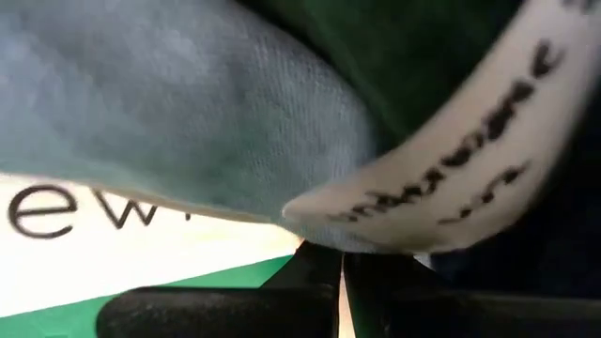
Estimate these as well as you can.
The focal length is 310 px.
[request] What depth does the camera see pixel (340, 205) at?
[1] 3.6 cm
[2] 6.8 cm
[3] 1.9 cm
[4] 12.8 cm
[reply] 2
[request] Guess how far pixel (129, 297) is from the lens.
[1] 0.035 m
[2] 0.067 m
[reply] 1
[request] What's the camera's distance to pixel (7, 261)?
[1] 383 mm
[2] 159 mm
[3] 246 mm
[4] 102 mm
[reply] 4
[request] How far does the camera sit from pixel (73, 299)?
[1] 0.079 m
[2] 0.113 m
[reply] 2
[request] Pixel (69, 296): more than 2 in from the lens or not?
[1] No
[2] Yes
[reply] 2
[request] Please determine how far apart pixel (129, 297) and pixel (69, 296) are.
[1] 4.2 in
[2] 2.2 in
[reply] 1
